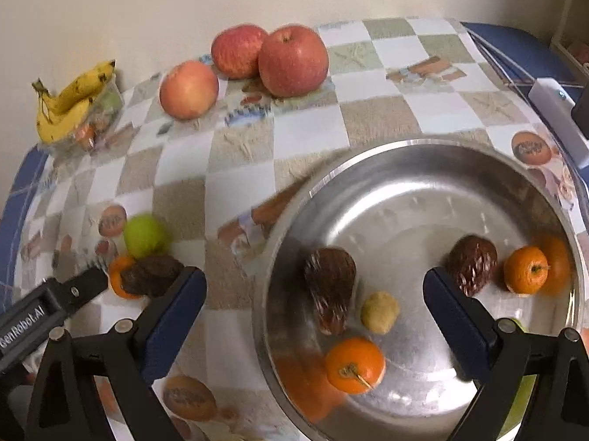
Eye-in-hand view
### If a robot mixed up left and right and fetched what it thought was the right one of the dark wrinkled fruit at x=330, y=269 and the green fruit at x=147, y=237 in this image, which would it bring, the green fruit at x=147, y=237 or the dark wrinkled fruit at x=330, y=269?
The green fruit.

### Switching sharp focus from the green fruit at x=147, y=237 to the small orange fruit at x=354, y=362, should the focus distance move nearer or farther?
Nearer.

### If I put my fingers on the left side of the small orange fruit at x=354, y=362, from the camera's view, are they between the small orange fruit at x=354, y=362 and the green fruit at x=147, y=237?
Yes.

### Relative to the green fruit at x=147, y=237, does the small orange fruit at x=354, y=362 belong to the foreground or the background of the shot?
The foreground.

